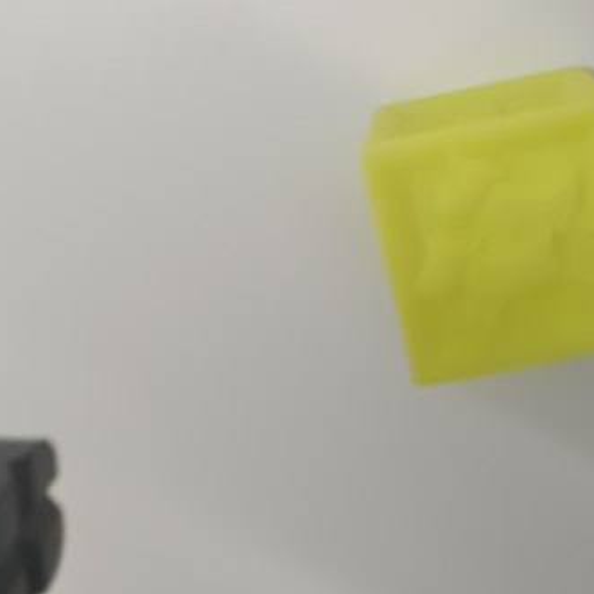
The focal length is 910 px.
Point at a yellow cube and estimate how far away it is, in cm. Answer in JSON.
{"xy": [503, 183], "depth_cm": 18.3}
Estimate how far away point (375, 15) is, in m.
0.22
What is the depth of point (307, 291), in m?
0.24
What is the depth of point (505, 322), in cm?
19.0
